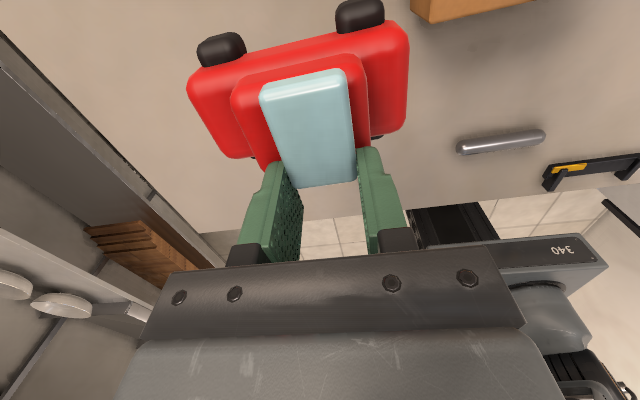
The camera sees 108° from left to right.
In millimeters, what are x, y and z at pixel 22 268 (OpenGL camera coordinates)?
(-973, -224, -771)

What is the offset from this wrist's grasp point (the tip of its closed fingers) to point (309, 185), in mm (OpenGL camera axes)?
(-9, -3, 11)

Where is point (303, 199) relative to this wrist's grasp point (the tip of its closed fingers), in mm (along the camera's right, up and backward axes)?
(-39, -9, -377)

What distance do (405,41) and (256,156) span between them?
0.089 m

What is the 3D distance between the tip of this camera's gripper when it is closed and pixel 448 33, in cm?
29.4

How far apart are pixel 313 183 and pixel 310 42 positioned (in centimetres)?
7.1

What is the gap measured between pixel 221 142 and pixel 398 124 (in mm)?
106

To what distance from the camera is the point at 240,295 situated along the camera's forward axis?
0.066 metres

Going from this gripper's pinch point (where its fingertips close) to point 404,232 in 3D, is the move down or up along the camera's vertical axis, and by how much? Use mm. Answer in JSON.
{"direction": "down", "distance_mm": 21}

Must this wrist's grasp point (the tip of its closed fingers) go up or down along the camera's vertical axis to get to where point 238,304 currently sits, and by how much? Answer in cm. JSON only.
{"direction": "down", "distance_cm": 3.9}

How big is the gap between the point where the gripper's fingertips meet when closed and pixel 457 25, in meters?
0.299

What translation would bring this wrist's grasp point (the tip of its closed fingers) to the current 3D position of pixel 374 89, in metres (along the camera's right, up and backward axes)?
(0.024, 0.046, 0.011)

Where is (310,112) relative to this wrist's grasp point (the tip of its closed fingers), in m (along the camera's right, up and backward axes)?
(-0.007, 0.024, 0.039)

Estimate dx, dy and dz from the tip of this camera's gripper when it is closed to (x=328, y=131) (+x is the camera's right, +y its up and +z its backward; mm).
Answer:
(0, 18, 33)

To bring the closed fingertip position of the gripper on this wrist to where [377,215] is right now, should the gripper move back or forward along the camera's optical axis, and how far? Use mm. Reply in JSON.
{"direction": "back", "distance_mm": 48}

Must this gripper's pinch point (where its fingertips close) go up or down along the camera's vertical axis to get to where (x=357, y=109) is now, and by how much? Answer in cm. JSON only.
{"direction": "up", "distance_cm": 2.9}

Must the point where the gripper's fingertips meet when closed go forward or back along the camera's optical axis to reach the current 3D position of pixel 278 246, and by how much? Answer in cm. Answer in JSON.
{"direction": "back", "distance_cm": 3.6}

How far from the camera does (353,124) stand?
0.348 feet

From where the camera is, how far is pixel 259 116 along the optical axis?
0.342 ft

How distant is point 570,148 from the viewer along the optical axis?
40.3 cm
